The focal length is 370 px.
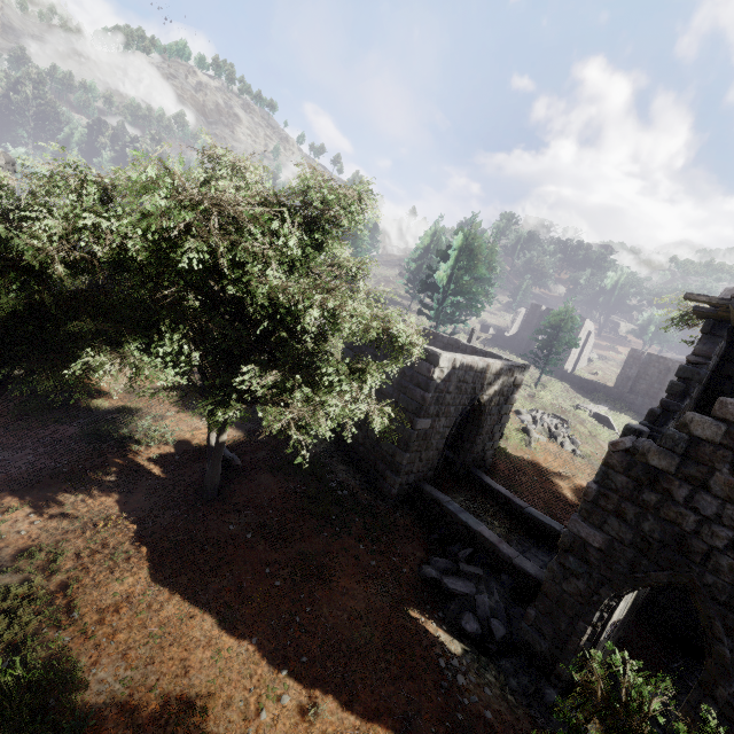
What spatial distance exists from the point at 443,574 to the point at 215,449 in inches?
275

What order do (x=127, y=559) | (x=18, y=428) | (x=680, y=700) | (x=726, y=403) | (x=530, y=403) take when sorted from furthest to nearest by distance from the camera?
(x=530, y=403) → (x=18, y=428) → (x=680, y=700) → (x=127, y=559) → (x=726, y=403)

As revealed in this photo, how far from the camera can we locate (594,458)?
22453mm

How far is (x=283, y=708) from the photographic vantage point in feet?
20.1

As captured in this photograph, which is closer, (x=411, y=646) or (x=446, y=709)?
(x=446, y=709)

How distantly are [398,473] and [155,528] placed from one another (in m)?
6.76

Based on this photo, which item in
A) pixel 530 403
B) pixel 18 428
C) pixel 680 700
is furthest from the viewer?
pixel 530 403

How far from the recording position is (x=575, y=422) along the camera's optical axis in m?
26.8

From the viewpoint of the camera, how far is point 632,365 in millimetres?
36094

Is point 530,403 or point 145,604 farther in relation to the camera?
point 530,403

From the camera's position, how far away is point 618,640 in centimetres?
844

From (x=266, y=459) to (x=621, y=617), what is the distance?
32.1 feet

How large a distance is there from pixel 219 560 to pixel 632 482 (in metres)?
8.75

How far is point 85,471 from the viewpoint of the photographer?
988cm

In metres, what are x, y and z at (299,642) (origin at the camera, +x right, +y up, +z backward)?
(-1.29, -5.32, -7.07)

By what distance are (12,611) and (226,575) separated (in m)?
3.46

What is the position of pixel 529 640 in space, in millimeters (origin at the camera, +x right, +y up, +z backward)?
(3734, -6294, -8445)

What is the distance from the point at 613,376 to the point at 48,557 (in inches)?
2130

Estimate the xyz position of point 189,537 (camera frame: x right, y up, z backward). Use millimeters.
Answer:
(-4044, -3887, -8375)

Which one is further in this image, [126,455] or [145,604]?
[126,455]

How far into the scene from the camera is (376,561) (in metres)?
9.48

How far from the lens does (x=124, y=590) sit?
275 inches

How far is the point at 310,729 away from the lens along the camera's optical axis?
598cm
